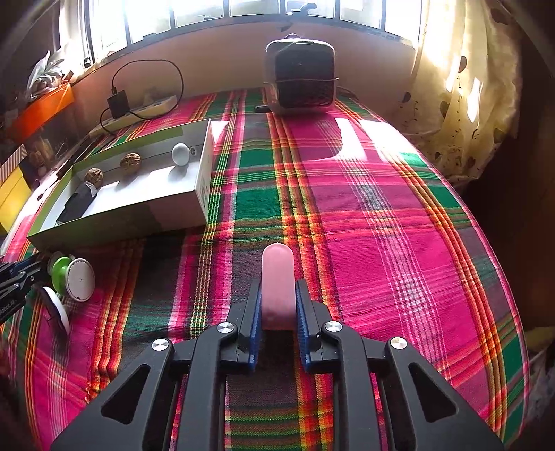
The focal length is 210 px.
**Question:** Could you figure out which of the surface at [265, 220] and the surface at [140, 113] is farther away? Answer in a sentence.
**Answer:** Comparing the surface at [140, 113] and the surface at [265, 220], the more distant object is the surface at [140, 113].

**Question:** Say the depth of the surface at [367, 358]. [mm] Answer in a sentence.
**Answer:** The surface at [367, 358] is at a depth of 62 mm.

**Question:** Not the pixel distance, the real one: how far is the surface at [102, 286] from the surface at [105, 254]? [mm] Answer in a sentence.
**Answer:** In the real scene, the surface at [102, 286] and the surface at [105, 254] are separated by 33 mm, point to point.

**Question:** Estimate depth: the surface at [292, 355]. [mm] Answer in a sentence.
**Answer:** The surface at [292, 355] sits 103 mm from the camera.

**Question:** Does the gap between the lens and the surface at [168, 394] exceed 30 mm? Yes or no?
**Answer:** Yes.

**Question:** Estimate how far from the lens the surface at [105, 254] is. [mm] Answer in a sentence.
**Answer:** The camera's distance to the surface at [105, 254] comes out to 146 mm.

